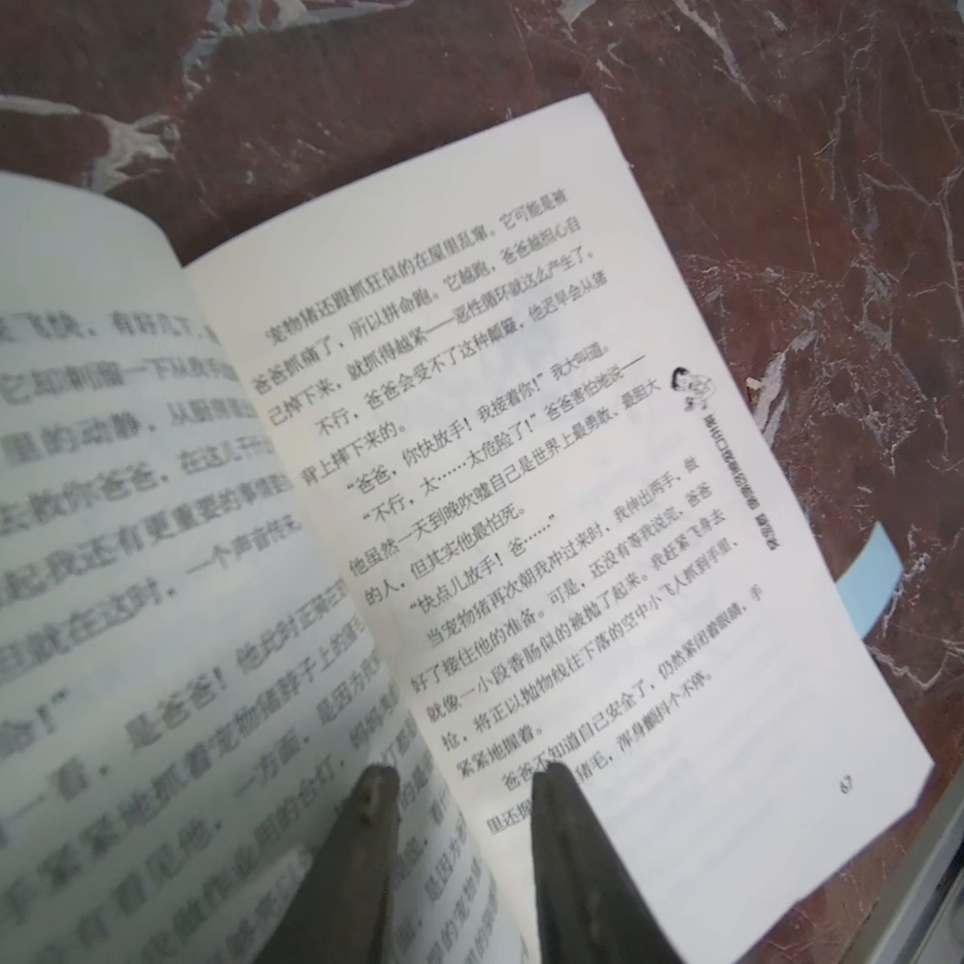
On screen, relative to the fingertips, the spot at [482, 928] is lower.
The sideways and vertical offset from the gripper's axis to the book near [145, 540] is 2.1 inches left and 1.5 inches up.
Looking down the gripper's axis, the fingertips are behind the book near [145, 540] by 0.6 inches.
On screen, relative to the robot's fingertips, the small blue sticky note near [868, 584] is higher.
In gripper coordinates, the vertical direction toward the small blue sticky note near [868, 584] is down.
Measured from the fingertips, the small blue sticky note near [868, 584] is 9.3 inches away.
